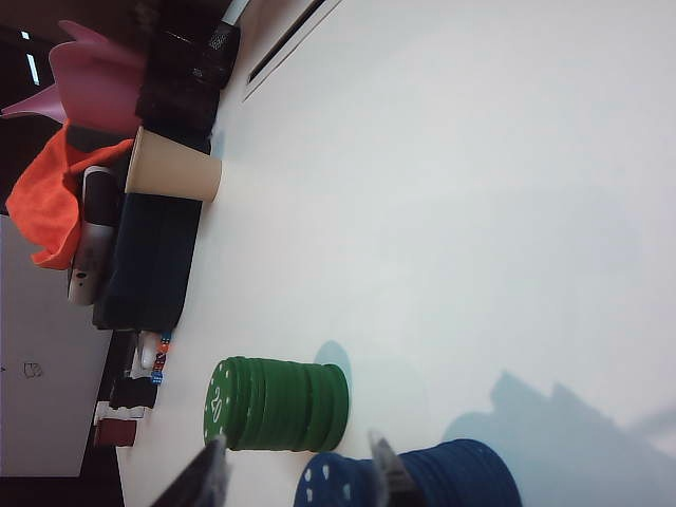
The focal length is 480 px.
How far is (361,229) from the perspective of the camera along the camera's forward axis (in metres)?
0.237

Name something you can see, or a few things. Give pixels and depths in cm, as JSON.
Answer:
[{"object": "chip", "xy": [329, 487], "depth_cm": 11.9}, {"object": "paper cup", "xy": [174, 170], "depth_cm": 52.5}, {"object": "orange cloth", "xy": [53, 211], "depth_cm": 60.4}]

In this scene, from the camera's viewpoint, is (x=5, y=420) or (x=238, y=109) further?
(x=5, y=420)

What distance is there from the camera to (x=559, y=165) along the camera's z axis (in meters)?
0.141

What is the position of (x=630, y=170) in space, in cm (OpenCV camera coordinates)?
(7.2, -2.0, 12.2)

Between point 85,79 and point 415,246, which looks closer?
point 415,246

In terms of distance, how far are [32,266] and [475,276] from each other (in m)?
2.344

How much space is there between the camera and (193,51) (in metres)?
0.612

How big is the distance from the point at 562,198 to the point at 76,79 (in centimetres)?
70.4

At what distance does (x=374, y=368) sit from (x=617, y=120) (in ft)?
0.420

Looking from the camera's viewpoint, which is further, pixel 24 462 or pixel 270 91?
pixel 24 462

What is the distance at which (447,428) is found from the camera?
15.9 cm

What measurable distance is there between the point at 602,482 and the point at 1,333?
240.9cm

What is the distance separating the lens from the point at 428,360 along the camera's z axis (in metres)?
0.175

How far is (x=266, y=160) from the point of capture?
406 millimetres

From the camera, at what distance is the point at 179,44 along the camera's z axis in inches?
24.07

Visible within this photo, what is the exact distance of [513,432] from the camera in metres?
0.136

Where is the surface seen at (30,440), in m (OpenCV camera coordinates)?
(-1.314, 0.791, 2.011)
